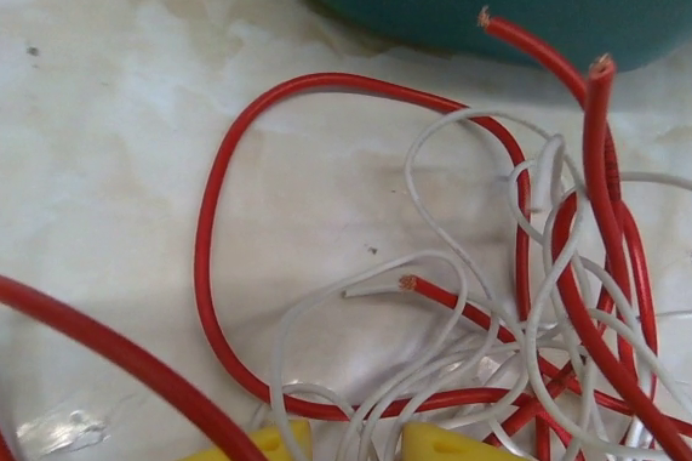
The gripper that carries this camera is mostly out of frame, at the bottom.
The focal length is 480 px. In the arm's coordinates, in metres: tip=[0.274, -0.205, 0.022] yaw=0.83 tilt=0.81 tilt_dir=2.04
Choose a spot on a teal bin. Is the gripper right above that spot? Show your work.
Teal bin: at (629, 17)
Spot straight below the gripper: (347, 443)
Gap right in the image ≈ 0.061 m
Gap up in the image ≈ 0.099 m
Image right, in the arm's axes = (cos(yaw), sin(yaw)) = (cos(0.83), sin(0.83)) = (0.675, 0.738)
Image up, in the arm's axes = (-sin(yaw), cos(yaw)) = (-0.738, 0.675)
Move = gap right × image right + gap up × image up = 0.061 × (0.675, 0.738) + 0.099 × (-0.738, 0.675) = (-0.032, 0.112) m
Goal = tip + move = (0.274, -0.205) + (-0.032, 0.112) = (0.242, -0.093) m
Distance to move = √((-0.032)² + 0.112²) = 0.116 m
Lined up (within 0.02 m)? 0.116 ≥ 0.02, so no
